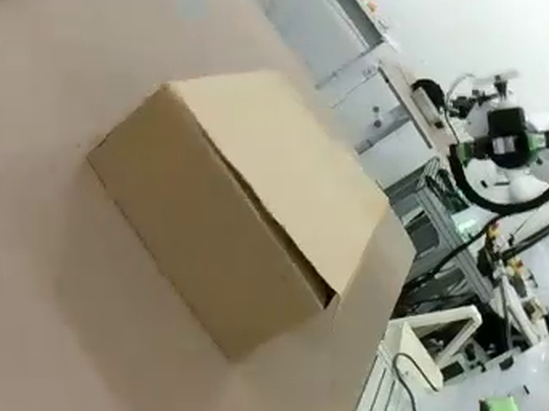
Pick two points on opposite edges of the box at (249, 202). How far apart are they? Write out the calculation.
True span ≈ 18.0 cm
Endpoints: (161, 87), (327, 304)
Apparent span = √((327 - 161)² + (304 - 87)²) = 273 px
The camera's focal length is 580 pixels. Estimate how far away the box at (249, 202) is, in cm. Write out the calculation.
Distance = focal length · true span / apparent span = 580 · 18.0 / 273 = 38.2 cm
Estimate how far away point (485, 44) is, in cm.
378.4
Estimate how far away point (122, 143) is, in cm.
38.0
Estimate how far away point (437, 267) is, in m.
2.54
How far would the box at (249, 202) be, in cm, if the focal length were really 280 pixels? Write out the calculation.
Distance = focal length · true span / apparent span = 280 · 18.0 / 273 = 18.5 cm
